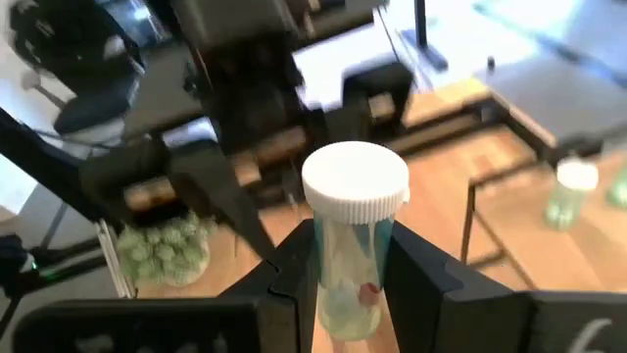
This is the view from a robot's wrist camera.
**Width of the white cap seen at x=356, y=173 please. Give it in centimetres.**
About 2.6 cm, judging by the image.

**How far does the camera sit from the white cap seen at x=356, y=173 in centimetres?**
Roughly 8.2 cm from the viewpoint.

